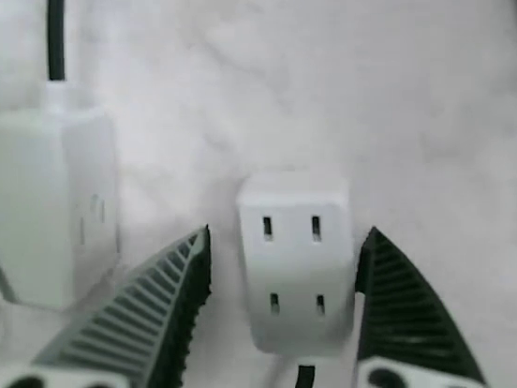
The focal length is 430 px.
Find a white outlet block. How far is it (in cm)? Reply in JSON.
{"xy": [294, 212], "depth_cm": 11.0}
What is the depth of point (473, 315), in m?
0.13
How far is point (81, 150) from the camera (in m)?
0.12
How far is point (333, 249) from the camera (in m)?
0.11
